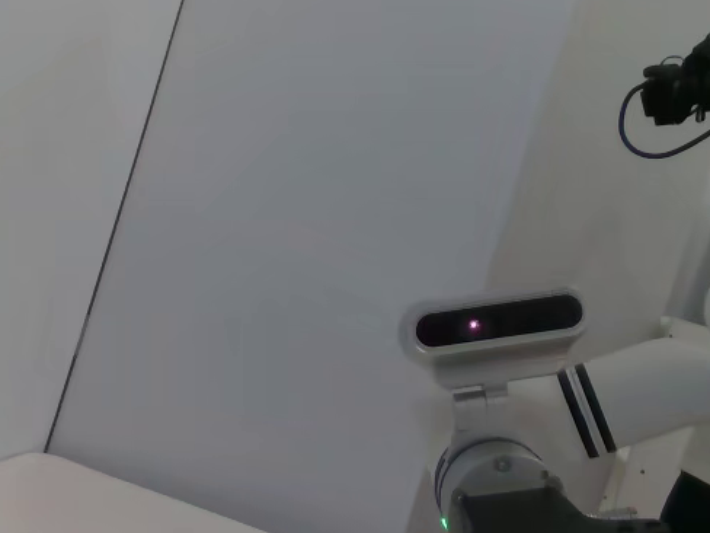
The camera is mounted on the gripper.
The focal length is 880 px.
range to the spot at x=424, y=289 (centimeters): 89.7
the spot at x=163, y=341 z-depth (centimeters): 92.1
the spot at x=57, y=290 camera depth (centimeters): 86.0
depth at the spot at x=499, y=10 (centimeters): 90.1
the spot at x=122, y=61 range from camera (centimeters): 85.5
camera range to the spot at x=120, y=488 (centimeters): 88.5
